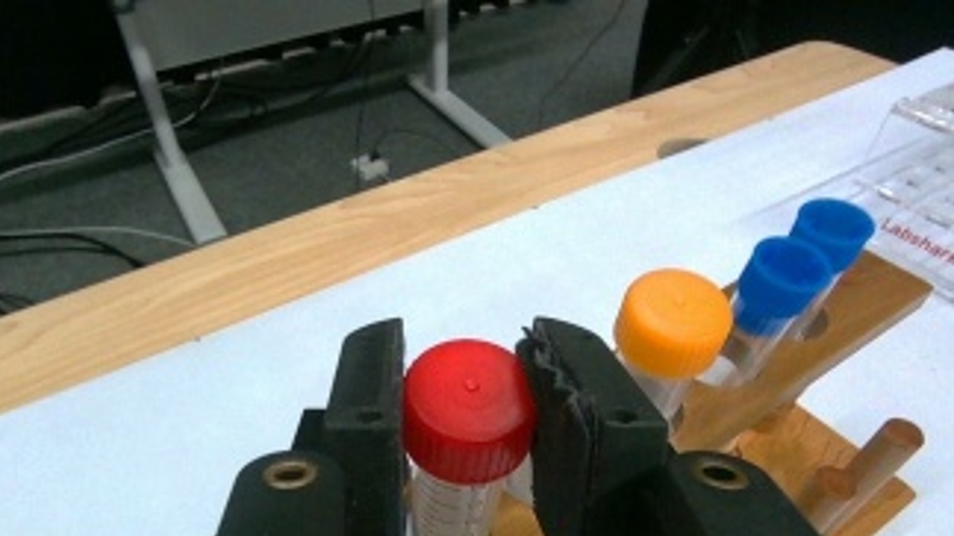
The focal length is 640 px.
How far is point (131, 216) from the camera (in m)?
1.49
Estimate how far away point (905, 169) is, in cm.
32.0
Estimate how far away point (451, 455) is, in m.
0.08
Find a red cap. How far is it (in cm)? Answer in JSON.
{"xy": [469, 416], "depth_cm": 8.3}
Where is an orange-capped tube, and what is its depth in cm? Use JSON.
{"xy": [672, 325], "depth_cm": 12.3}
